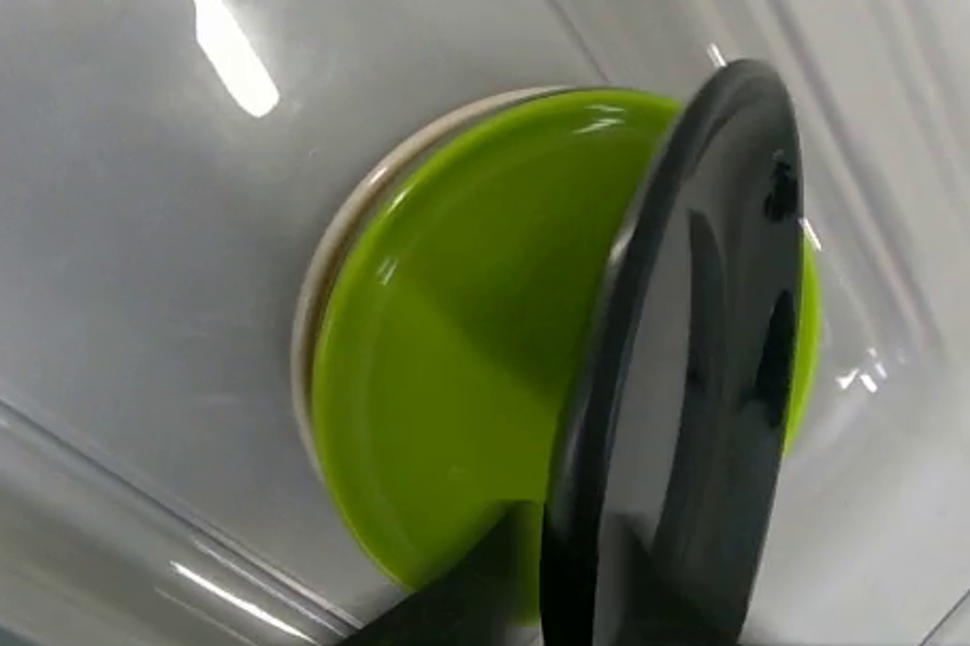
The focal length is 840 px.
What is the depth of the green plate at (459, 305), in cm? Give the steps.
True size ≈ 11.6 cm
Edges: (383, 567), (538, 99)
Size in the image = √((538 - 383)² + (567 - 99)²) = 493 px
Distance from the camera = focal length × true size / size in the image = 840 × 11.6 / 493 = 19.8 cm
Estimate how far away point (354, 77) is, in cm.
21.2
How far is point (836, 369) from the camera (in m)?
0.332
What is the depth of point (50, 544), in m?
0.221
